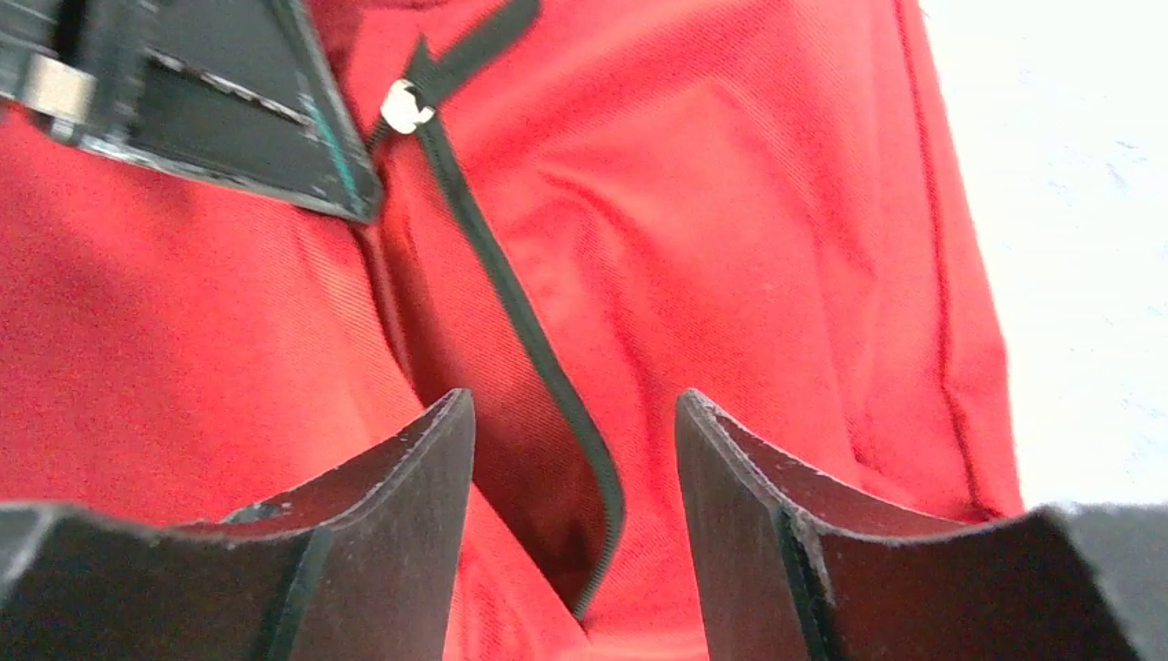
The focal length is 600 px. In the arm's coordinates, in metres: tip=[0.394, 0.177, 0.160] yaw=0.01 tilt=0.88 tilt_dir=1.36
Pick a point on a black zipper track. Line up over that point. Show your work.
Black zipper track: pixel (529, 331)
Where the gripper would land: (534, 376)
Gap right in the picture ≈ -0.002 m
Gap up in the picture ≈ 0.015 m
Picture right, in the arm's axes = (cos(yaw), sin(yaw)) = (cos(0.01), sin(0.01)) = (1.000, 0.010)
Picture up, in the arm's axes = (-sin(yaw), cos(yaw)) = (-0.010, 1.000)
Move = gap right · picture right + gap up · picture up = -0.002 · (1.000, 0.010) + 0.015 · (-0.010, 1.000) = (-0.002, 0.015) m
Target = tip + move = (0.394, 0.177) + (-0.002, 0.015) = (0.392, 0.192) m
Distance to move = √((-0.002)² + 0.015²) = 0.015 m
Already lined up (within 0.02 m)? 0.015 < 0.02, so yes
